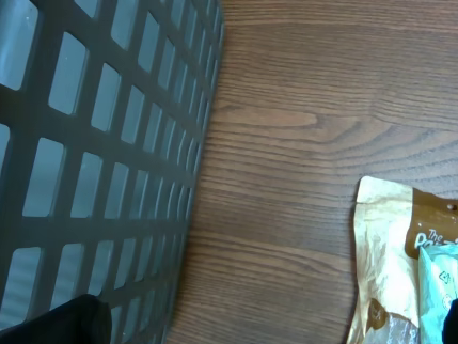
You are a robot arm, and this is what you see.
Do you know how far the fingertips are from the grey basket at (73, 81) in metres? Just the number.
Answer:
0.10
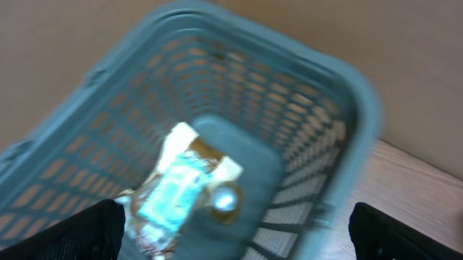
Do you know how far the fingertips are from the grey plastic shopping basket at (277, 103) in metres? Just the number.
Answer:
0.29
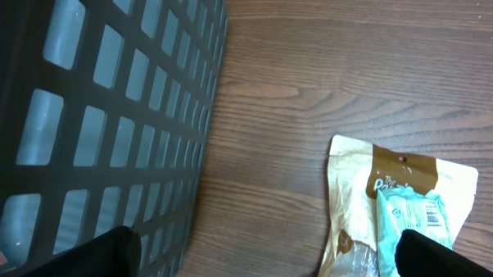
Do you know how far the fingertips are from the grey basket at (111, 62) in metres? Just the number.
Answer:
0.10
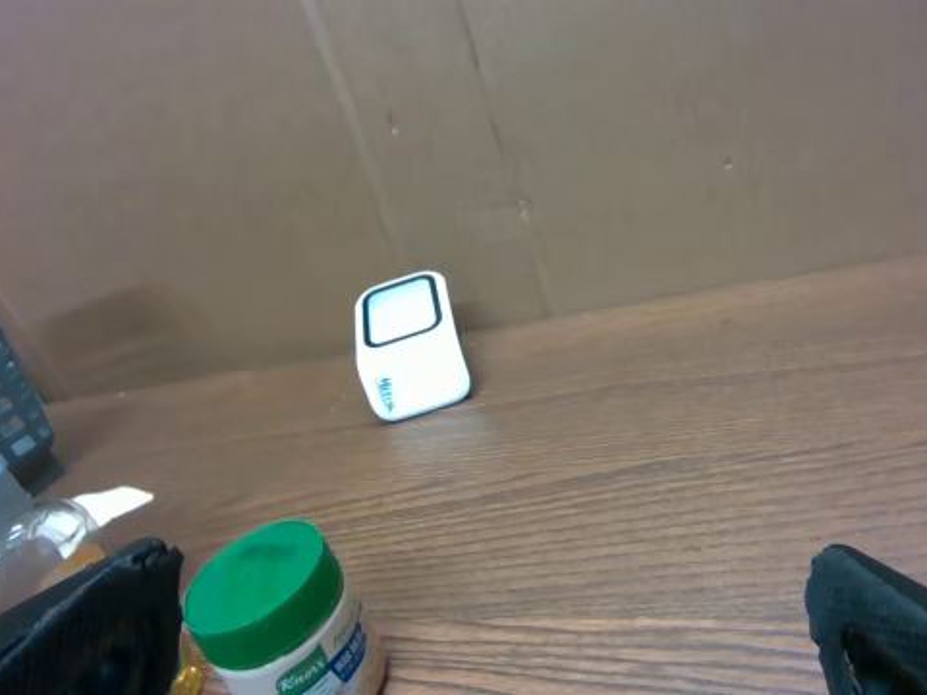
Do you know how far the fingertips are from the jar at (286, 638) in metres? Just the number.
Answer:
0.21
